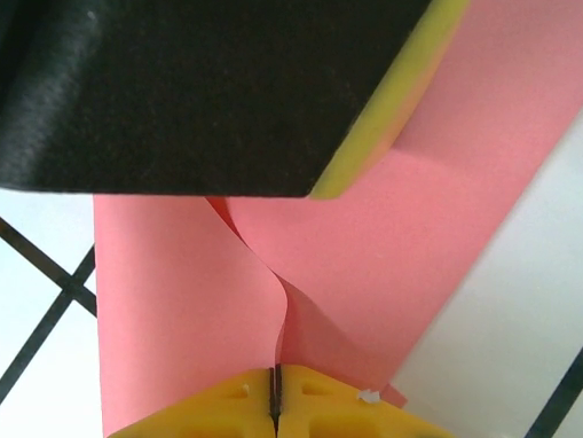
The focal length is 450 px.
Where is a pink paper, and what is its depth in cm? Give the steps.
Location: (191, 307)
Edges: (99, 315), (284, 309)
Apparent size = √((284 - 99)² + (315 - 309)²) = 185 px
Physical size ≈ 4.4 cm
Distance = focal length · physical size / apparent size = 450 · 4.4 / 185 = 10.7 cm
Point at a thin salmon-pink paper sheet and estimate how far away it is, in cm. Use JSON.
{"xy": [370, 261], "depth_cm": 9.7}
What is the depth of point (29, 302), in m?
0.11
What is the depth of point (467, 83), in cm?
10.0
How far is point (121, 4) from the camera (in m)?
0.04
